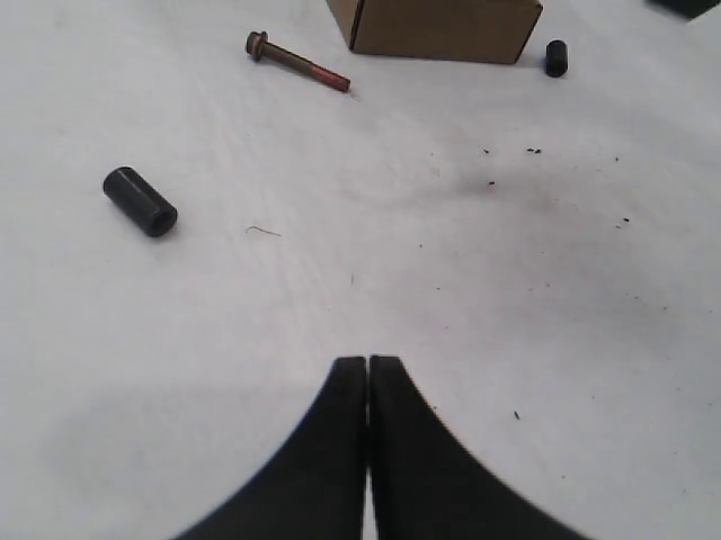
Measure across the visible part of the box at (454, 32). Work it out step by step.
Real size ≈ 15.4 cm
Endpoints: (340, 32), (532, 32)
Size in the image = 532 - 340 = 192 px
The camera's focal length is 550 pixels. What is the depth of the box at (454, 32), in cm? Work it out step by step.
Distance = focal length * real size / size in the image = 550 * 15.4 / 192 = 44.1 cm
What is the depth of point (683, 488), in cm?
24.3
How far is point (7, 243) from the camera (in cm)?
24.5
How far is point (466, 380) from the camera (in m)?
0.25
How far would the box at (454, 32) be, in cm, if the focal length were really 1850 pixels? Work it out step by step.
Distance = focal length * real size / size in the image = 1850 * 15.4 / 192 = 148.4 cm
